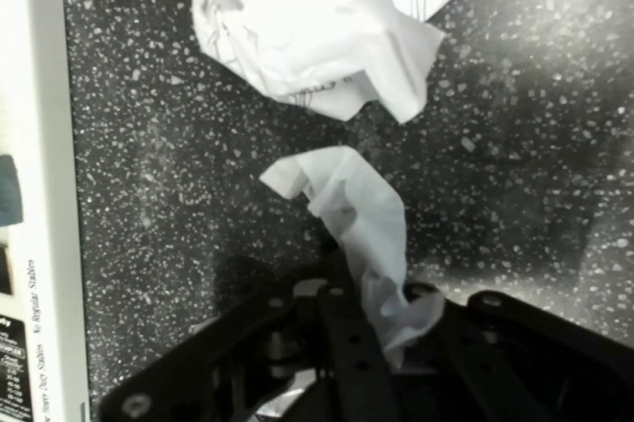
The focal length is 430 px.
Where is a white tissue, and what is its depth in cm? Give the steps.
Pixel: (330, 54)
Opposite edges: (218, 61), (433, 61)
Apparent size = 433 - 218 = 215 px
Physical size ≈ 6.1 cm
Depth = focal length · physical size / apparent size = 430 · 6.1 / 215 = 12.2 cm
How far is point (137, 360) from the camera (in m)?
0.23
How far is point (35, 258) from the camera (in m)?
0.20
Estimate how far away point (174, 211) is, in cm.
19.7
